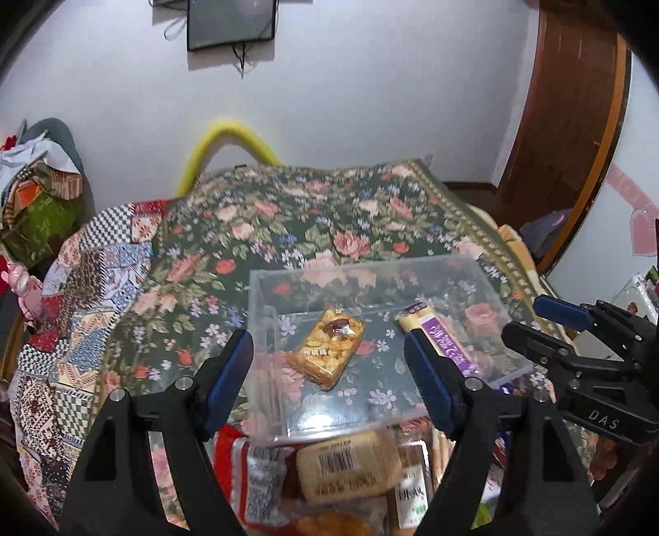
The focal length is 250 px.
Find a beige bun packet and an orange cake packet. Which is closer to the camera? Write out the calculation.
Beige bun packet: at (348, 466), depth ≈ 14.4 cm
Orange cake packet: at (328, 349), depth ≈ 23.2 cm
Depths: 14.4 < 23.2
Answer: beige bun packet
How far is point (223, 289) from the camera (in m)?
0.300
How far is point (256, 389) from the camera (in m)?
0.165
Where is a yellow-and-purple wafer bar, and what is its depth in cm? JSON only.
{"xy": [443, 336], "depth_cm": 25.1}
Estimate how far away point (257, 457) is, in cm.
15.9
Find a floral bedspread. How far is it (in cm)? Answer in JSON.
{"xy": [288, 223], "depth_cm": 38.3}
